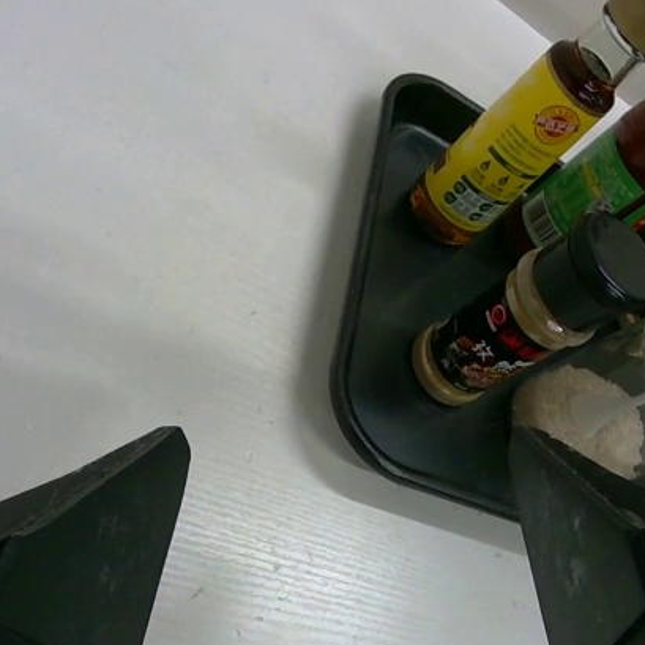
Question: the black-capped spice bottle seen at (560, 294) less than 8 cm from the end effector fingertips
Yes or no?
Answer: no

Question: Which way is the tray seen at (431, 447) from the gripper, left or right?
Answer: right

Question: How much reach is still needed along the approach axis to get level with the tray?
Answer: 6.7 cm

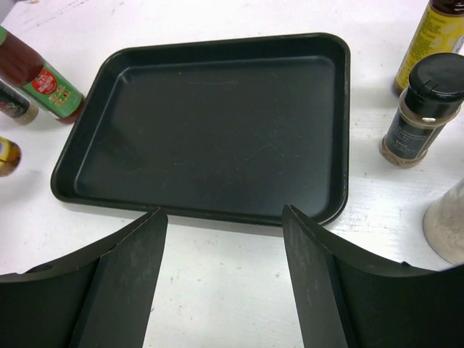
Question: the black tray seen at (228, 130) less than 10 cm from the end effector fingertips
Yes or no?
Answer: no

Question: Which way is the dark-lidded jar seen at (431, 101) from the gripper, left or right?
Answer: right

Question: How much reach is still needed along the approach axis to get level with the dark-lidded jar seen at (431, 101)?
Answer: 8.2 cm

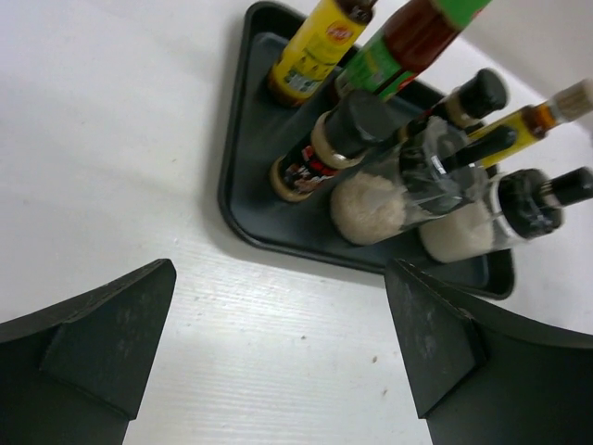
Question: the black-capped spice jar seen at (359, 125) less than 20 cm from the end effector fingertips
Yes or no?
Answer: yes

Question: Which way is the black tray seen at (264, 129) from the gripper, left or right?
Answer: left

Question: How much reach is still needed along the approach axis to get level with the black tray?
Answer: 18.3 cm

